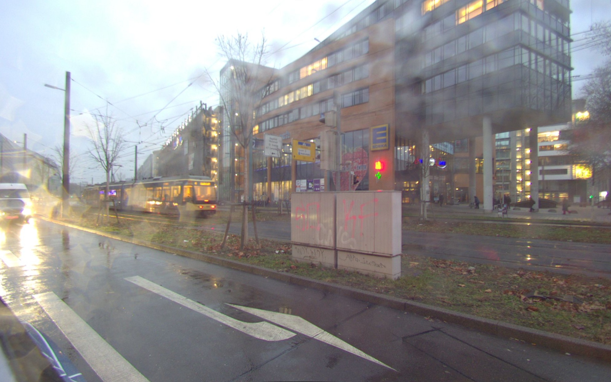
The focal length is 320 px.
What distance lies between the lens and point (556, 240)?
1200 cm

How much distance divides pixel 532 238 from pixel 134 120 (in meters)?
26.1

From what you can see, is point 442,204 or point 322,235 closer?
point 322,235

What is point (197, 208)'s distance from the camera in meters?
23.8

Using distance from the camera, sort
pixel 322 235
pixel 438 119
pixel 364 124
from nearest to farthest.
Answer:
pixel 322 235 < pixel 438 119 < pixel 364 124

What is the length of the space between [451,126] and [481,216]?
1413 centimetres

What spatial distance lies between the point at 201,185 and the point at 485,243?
19.5 m

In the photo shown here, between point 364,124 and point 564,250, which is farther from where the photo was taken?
point 364,124

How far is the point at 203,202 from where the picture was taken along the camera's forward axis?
23981 millimetres

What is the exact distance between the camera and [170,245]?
29.6 ft

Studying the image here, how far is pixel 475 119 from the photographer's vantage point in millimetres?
34448

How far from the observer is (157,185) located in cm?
2830

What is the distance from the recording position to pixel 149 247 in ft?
29.6

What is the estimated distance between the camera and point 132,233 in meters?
12.0

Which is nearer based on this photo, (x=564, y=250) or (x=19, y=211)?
(x=564, y=250)

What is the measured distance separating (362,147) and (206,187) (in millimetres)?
24103

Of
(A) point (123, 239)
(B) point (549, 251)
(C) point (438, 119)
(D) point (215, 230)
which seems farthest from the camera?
(C) point (438, 119)

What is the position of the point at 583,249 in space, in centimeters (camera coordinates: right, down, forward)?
(879, 180, 988)

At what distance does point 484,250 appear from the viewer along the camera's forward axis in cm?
960

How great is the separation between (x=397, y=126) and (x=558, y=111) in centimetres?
1665

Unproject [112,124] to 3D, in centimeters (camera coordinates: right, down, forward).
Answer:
(-975, -327, 1647)

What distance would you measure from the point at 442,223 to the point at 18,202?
25958 millimetres

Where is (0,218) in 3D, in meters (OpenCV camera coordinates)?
(-16.73, 1.53, 17.68)
